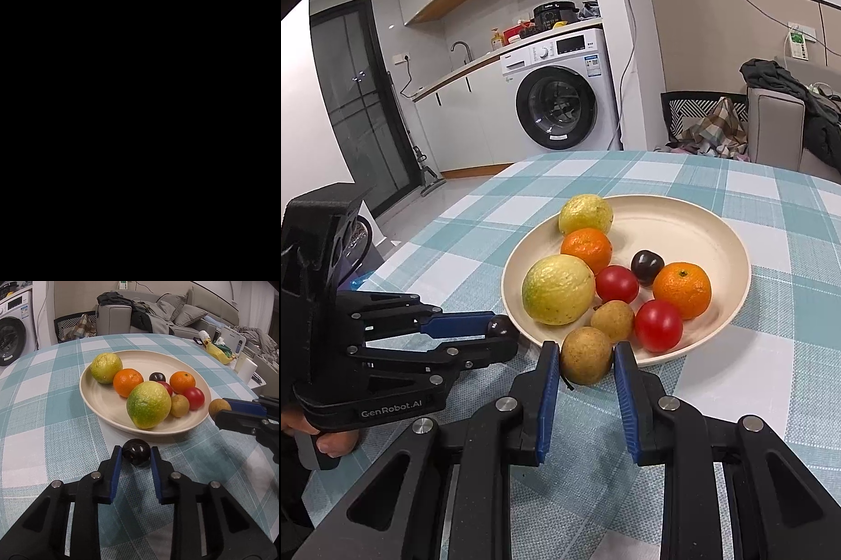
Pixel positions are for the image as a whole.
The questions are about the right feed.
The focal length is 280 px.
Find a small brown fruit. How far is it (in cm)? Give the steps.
Position in the image: (585, 354)
Edge pixels: (584, 385), (587, 326)
Span in pixels = sqrt((587 - 584)^2 + (385 - 326)^2) = 59 px
Real span: about 2.6 cm
Depth = focal length * real span / span in pixels = 280 * 2.6 / 59 = 12.3 cm
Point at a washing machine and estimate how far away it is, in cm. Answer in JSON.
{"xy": [564, 104], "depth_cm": 146.6}
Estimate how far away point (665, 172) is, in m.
0.391
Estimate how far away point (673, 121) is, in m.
1.530
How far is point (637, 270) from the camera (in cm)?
21.5
